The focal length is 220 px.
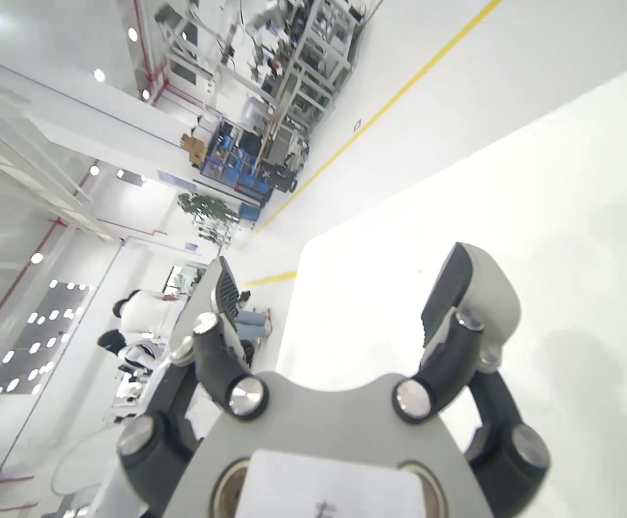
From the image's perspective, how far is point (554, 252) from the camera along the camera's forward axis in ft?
0.757

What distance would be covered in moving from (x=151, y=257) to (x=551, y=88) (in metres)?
7.795

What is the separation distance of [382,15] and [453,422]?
4.345 m

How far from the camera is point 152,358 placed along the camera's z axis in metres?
2.168

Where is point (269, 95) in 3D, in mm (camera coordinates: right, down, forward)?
(-1116, -2611, 3872)

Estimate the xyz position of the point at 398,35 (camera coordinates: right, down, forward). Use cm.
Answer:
(72.5, -225.1, 237.5)

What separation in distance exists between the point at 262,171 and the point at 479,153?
4.261 meters

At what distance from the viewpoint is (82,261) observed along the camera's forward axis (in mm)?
5448

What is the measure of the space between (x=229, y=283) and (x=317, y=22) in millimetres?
4353

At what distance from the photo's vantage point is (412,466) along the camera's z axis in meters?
0.047

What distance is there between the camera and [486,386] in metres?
0.073

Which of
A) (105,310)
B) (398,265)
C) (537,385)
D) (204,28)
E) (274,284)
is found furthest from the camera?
(105,310)

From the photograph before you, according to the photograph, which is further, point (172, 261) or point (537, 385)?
point (172, 261)

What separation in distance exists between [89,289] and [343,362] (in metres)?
7.855

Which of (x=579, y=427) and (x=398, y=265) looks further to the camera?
(x=398, y=265)

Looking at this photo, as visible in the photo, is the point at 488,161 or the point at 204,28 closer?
the point at 488,161

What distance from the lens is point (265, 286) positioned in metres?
3.285

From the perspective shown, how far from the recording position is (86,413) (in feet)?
15.688

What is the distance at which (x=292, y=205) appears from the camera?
3.533 meters

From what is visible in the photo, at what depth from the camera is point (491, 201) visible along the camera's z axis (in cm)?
30.4

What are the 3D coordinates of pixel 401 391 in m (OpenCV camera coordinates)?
(0.018, 0.038, 0.056)

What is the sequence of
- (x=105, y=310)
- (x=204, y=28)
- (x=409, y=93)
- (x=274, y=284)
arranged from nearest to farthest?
1. (x=409, y=93)
2. (x=274, y=284)
3. (x=204, y=28)
4. (x=105, y=310)

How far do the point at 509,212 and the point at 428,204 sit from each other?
134mm
